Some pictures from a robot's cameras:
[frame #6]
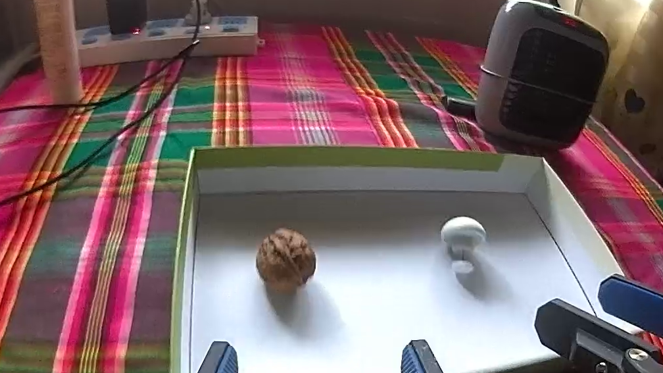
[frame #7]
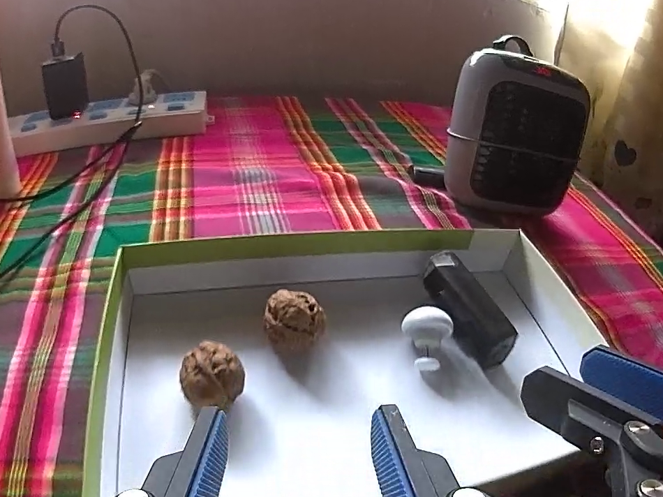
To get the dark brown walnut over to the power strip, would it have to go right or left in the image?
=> left
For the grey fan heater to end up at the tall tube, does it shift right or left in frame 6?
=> left
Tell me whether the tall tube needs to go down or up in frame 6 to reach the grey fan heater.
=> down
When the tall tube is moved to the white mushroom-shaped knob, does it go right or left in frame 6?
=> right
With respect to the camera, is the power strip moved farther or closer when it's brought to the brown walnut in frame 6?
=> closer
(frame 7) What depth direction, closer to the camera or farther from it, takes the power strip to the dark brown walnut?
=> closer
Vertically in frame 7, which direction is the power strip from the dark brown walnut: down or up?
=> up
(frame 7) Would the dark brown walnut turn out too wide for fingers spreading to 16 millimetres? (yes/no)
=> yes
